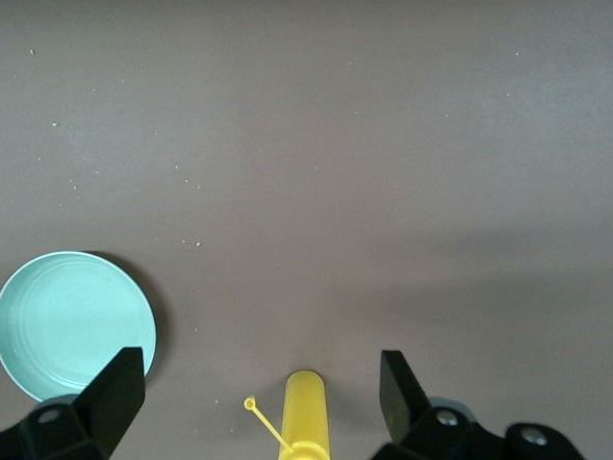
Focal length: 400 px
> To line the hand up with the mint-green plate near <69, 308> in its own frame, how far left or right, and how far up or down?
26.4 cm to the left / 9.9 cm down
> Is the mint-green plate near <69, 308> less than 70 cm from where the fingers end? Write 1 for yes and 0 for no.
1
